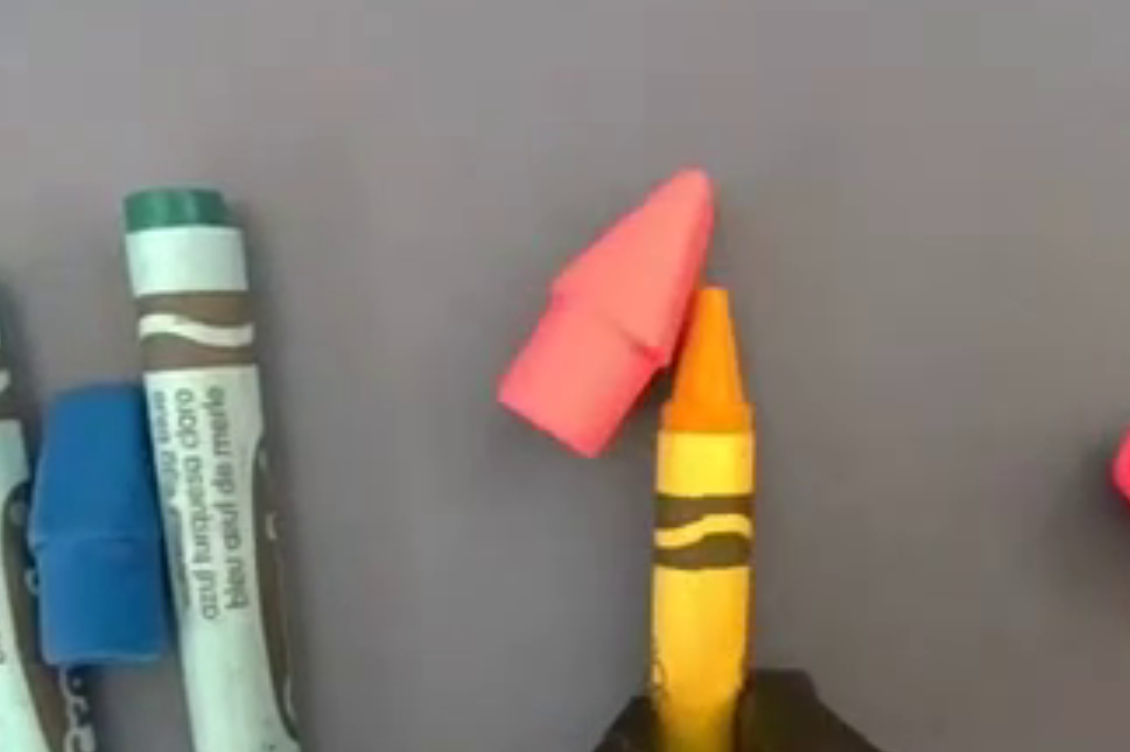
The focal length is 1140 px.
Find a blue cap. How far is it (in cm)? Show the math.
Location: (99, 550)
Opposite edges: (79, 391), (109, 662)
Size in the image = √((109 − 79)² + (662 − 391)²) = 273 px
True size ≈ 2.2 cm
Distance = focal length × true size / size in the image = 1140 × 2.2 / 273 = 9.2 cm
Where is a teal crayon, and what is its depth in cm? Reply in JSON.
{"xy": [187, 243], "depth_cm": 8.6}
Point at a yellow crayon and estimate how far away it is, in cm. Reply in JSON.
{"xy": [708, 442], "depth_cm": 9.0}
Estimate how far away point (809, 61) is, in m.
0.092
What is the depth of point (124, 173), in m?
0.093
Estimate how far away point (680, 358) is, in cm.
9.3
